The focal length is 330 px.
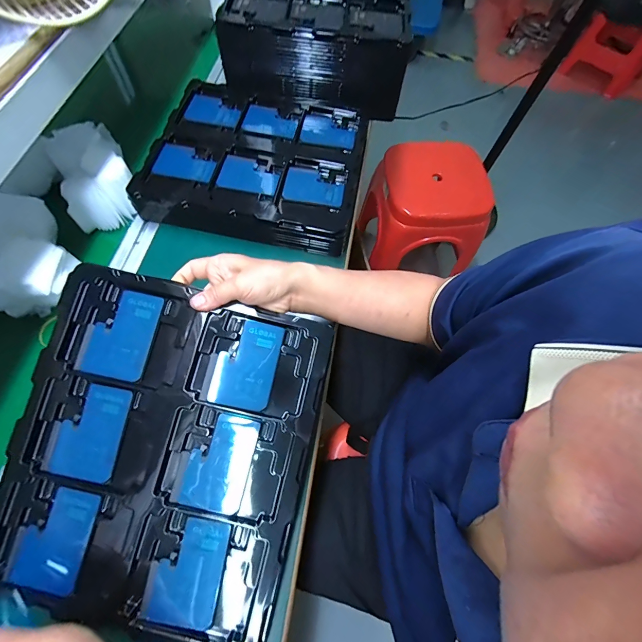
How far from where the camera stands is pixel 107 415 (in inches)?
12.91

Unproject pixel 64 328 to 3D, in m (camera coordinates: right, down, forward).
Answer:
(-0.260, 0.008, 0.336)

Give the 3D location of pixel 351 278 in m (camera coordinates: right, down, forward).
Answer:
(0.035, -0.050, 0.389)

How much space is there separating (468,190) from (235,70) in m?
0.67

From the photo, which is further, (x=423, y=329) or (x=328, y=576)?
(x=328, y=576)

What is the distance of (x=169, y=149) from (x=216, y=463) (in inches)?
18.34

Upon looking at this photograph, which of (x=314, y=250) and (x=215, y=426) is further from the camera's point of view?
(x=314, y=250)

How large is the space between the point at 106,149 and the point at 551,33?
2453 millimetres

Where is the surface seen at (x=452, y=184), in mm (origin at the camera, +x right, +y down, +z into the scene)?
(377, -390, 947)

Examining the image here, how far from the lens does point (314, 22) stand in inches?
21.76

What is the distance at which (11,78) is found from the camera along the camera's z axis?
0.31m

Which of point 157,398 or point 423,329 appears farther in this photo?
point 423,329

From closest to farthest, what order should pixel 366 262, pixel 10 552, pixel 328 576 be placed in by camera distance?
pixel 10 552, pixel 328 576, pixel 366 262

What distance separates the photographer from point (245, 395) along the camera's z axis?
0.34 m

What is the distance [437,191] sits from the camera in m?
0.96

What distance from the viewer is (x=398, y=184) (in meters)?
0.98

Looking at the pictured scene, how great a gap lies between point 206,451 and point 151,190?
0.37m

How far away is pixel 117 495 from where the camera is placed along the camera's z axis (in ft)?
1.05

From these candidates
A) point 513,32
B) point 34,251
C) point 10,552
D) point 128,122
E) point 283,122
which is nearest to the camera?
point 10,552

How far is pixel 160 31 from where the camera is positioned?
782 millimetres

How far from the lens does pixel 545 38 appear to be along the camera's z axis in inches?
72.00

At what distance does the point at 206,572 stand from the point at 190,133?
59.4 centimetres

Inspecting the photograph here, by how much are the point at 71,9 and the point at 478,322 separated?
0.50 meters
